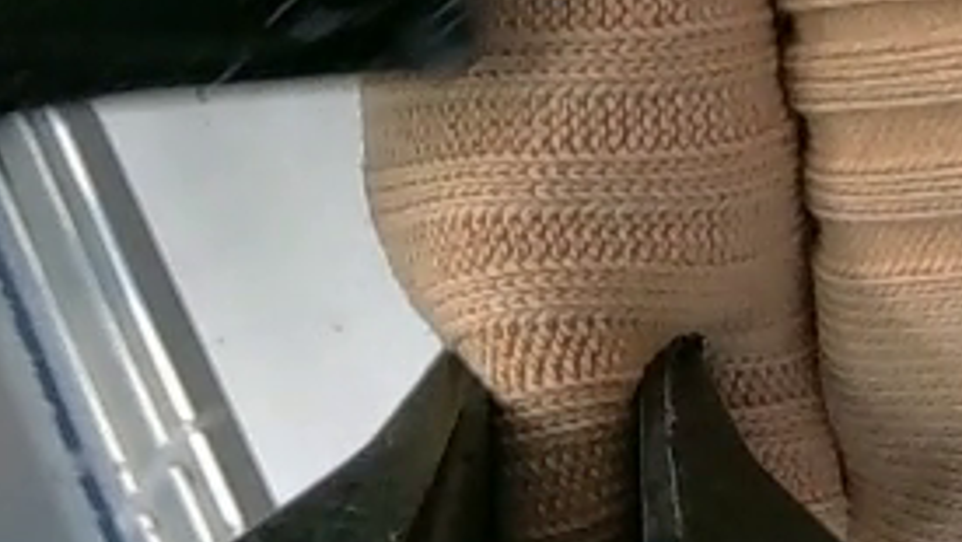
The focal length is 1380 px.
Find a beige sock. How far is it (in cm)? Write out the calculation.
Pixel: (582, 197)
Edges: (395, 268), (802, 226)
Size in pixels = sqrt((802 - 395)^2 + (268 - 226)^2) = 409 px
True size ≈ 3.8 cm
Depth = focal length * true size / size in pixels = 1380 * 3.8 / 409 = 12.8 cm
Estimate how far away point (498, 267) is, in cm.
11.9
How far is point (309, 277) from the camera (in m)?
0.239
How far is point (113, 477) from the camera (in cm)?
33.1
